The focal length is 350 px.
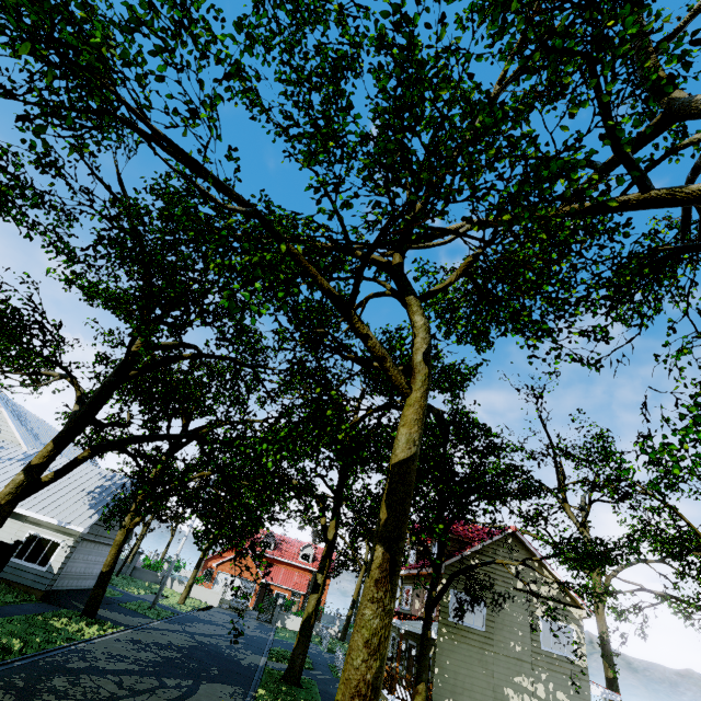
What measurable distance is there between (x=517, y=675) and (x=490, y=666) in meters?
1.42

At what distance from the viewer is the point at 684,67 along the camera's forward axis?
17.3 feet

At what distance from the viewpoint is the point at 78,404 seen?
12.7 metres

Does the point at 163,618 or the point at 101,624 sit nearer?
the point at 101,624

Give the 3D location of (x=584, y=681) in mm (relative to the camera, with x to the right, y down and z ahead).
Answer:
(11884, 16838, 17812)

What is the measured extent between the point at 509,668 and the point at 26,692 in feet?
65.2

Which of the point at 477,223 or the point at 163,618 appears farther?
the point at 163,618

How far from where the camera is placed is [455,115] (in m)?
6.38

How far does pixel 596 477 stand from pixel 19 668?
47205mm

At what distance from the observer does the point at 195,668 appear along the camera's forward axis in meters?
14.7

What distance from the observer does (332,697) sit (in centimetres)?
1625

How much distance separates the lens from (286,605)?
150 feet

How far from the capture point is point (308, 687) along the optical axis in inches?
660

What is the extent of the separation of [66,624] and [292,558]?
136 ft

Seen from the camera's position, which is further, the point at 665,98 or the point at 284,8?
the point at 665,98

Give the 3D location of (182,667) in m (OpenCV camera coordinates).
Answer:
(-6.87, 12.96, 14.33)

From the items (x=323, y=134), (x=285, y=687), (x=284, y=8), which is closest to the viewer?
(x=284, y=8)

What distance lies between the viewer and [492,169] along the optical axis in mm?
6746

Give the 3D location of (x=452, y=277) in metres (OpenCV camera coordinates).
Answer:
(3.20, -2.27, 10.94)

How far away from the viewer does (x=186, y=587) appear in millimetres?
30672

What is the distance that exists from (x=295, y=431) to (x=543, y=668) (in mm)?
19041

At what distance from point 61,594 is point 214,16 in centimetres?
2577

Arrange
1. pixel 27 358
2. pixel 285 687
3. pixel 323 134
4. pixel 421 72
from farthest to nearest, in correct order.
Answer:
pixel 27 358 → pixel 285 687 → pixel 323 134 → pixel 421 72
